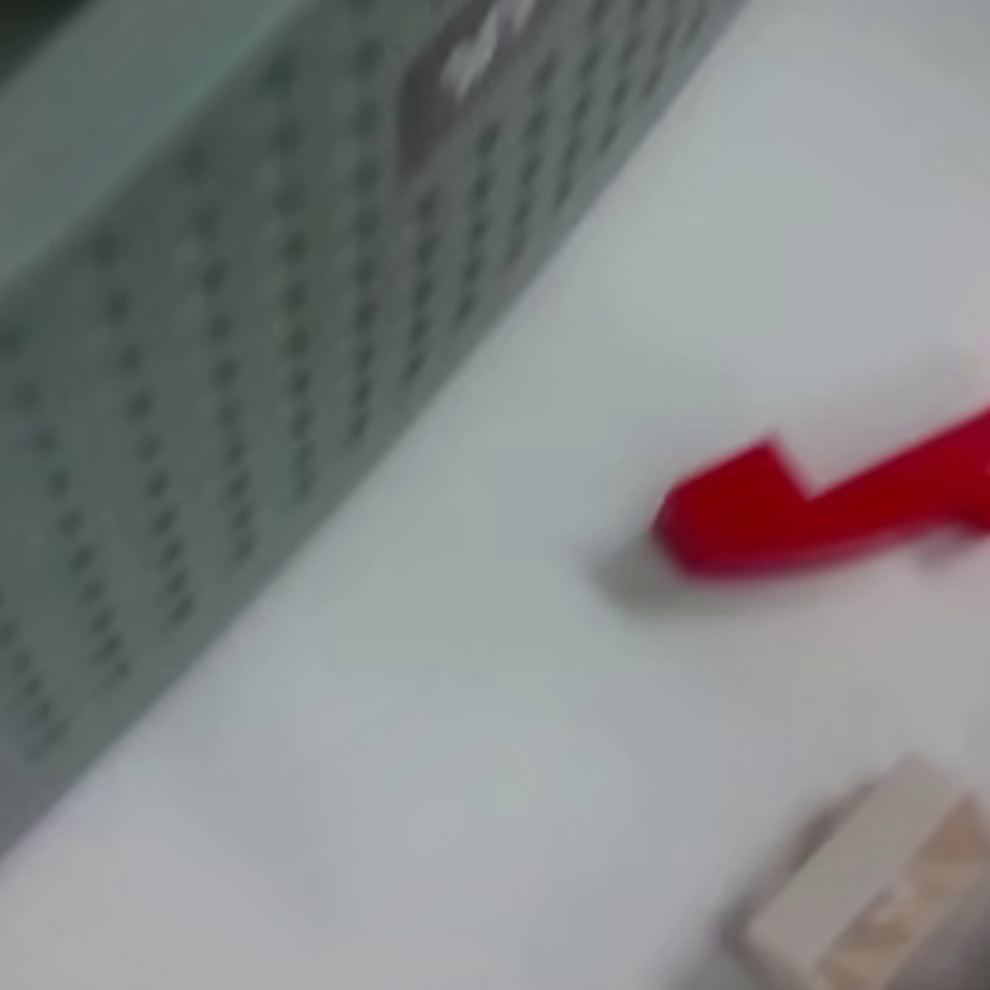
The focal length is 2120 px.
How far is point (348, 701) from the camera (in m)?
0.279
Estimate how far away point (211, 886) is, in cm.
27.0
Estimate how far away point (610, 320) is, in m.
0.299
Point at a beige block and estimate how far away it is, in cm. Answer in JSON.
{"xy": [869, 890], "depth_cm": 25.5}
